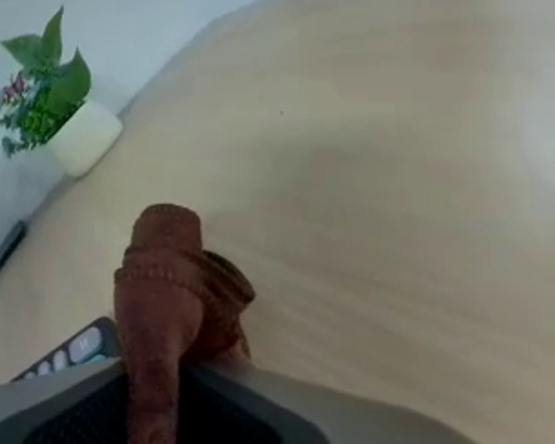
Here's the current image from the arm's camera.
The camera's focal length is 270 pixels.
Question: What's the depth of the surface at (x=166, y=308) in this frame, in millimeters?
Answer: 88

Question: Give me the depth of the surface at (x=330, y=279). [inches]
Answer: 5.0

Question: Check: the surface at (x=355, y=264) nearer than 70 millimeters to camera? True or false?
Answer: false

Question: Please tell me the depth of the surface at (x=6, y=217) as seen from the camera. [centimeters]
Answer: 33.0

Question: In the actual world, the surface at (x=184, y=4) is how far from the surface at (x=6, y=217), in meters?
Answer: 0.657

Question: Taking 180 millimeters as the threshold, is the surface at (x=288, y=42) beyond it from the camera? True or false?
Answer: true

